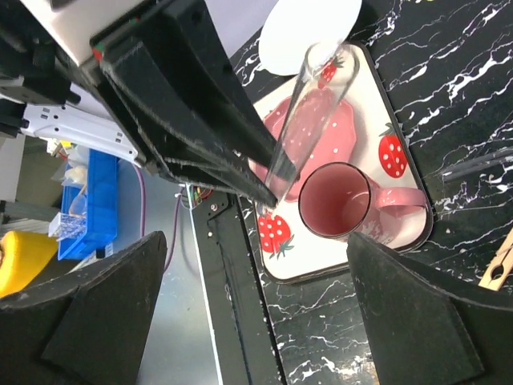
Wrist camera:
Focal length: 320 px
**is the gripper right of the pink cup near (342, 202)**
no

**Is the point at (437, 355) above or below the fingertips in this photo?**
The point at (437, 355) appears below the fingertips in the photo.

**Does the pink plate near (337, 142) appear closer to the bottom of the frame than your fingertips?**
No.

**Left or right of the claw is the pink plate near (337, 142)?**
Easy: right.

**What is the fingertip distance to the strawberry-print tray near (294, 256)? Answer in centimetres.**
The strawberry-print tray near (294, 256) is 36 centimetres away.

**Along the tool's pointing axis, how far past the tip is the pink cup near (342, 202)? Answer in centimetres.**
19 centimetres ahead.

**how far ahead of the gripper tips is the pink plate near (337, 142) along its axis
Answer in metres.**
0.29 metres along the approach axis.

